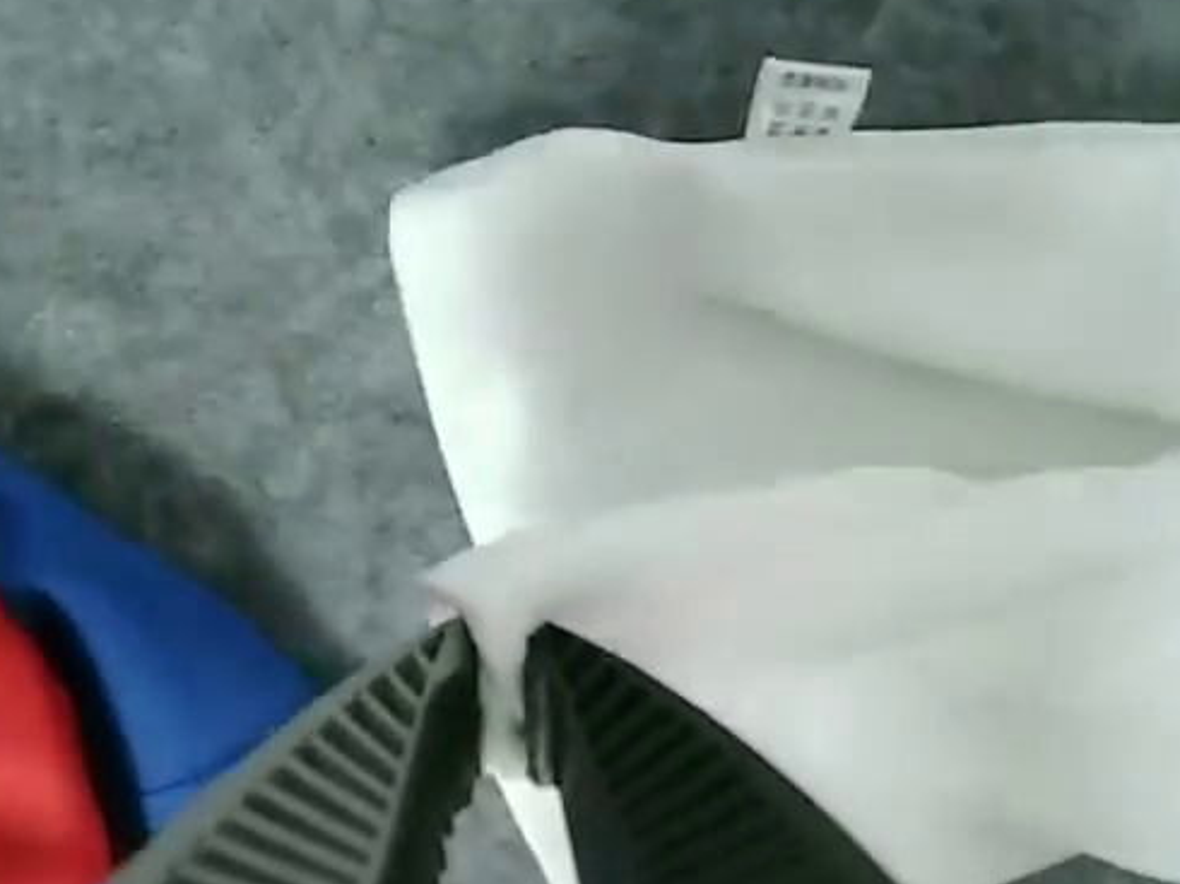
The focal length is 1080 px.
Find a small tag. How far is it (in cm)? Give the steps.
Pixel: (803, 97)
Edge pixels: (750, 101), (860, 112)
Size in the image = √((860 - 750)² + (112 - 101)²) = 111 px
Actual size ≈ 1.7 cm
Depth = focal length · actual size / size in the image = 1080 · 1.7 / 111 = 16.5 cm
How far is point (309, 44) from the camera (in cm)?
16.2
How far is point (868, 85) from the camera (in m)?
0.165
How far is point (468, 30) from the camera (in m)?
0.162
